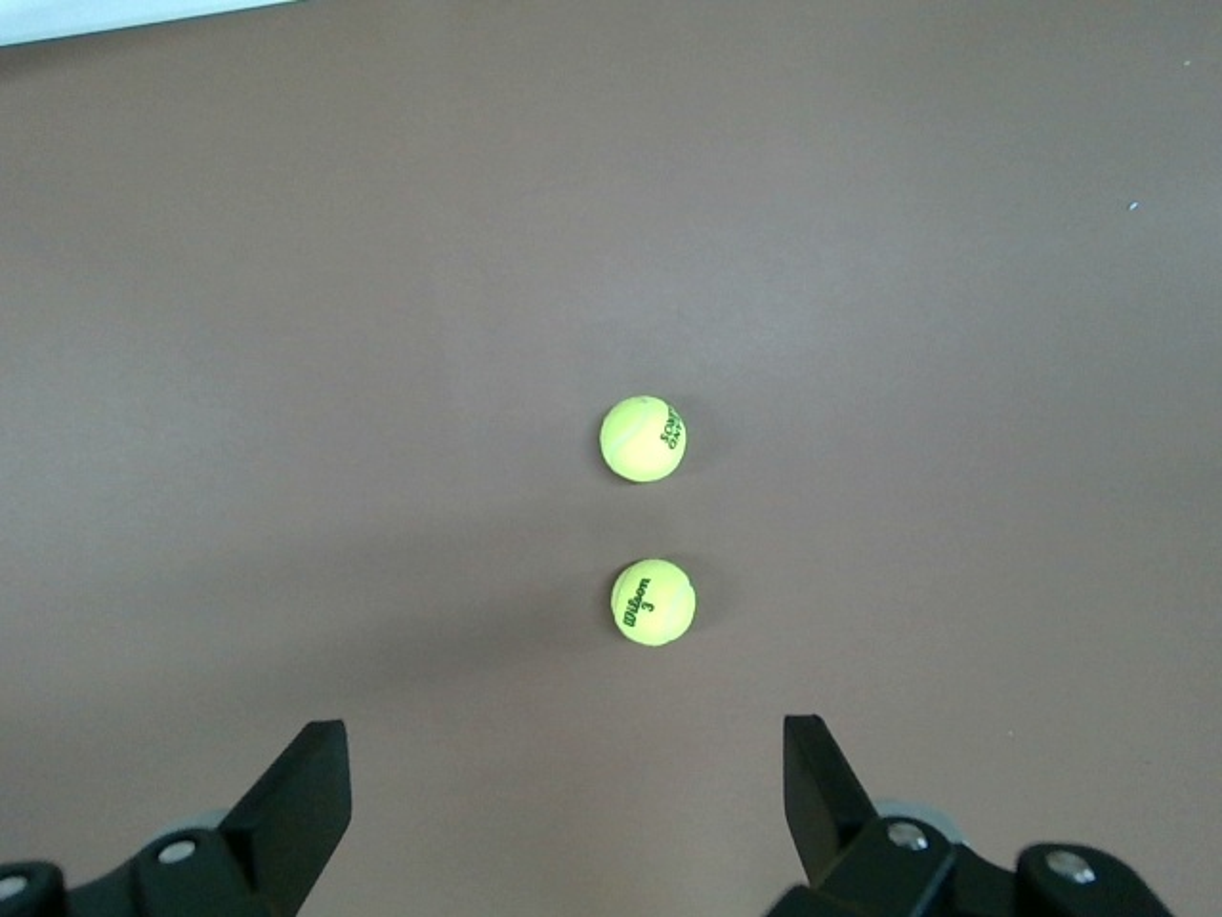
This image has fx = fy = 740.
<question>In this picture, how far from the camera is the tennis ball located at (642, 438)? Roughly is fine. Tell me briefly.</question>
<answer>The distance between the lens and the tennis ball located at (642, 438) is 56 centimeters.</answer>
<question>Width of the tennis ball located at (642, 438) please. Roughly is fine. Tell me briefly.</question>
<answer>The true width of the tennis ball located at (642, 438) is 7 centimeters.</answer>
